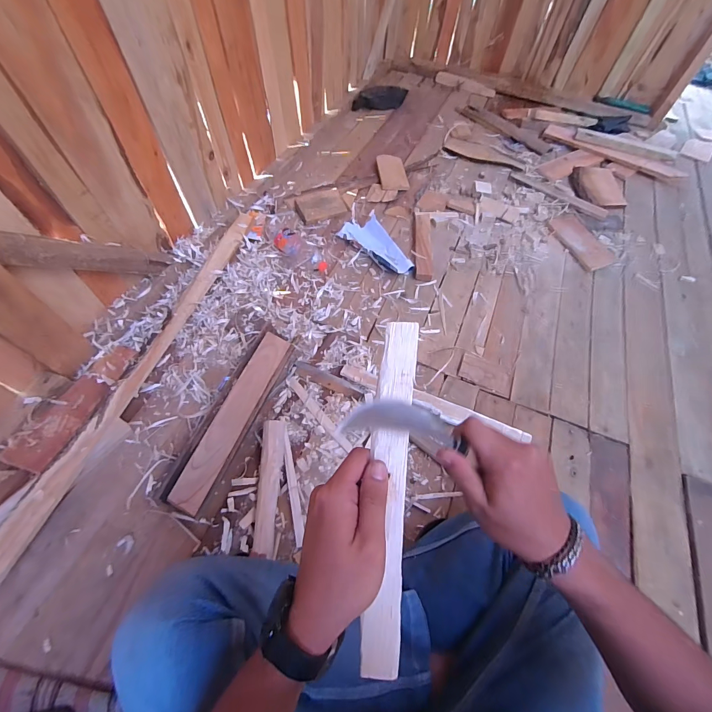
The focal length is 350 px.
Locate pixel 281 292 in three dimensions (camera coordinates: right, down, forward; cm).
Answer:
(-20.1, -17.3, 93.9)

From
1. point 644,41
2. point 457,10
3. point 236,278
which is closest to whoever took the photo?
point 236,278

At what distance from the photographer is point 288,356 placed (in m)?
0.794

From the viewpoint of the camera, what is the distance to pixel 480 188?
123.5cm

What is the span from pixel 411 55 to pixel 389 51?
11.7cm

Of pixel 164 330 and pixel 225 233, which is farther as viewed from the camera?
pixel 225 233

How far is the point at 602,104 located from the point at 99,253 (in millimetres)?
2144

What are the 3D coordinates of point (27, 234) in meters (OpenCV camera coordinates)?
(-0.561, -0.208, 0.593)

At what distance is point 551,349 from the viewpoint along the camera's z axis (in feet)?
3.038

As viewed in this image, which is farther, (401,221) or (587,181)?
(587,181)

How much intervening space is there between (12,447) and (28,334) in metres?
0.209

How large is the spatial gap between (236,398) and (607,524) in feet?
2.624

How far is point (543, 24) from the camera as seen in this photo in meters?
1.523

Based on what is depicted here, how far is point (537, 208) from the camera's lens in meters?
1.220

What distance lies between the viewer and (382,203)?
1.182 metres

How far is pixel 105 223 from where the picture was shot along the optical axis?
28.99 inches

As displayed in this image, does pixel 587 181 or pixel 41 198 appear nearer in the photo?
pixel 41 198

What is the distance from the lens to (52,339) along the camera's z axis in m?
0.669

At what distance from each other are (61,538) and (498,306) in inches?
43.34

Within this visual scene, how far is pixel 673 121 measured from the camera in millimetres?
1639

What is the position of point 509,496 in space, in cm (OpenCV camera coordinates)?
(12.0, 11.0, 27.2)

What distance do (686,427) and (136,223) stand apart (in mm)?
1384

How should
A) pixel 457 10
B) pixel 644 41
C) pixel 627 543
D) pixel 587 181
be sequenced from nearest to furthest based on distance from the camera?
pixel 627 543, pixel 587 181, pixel 644 41, pixel 457 10
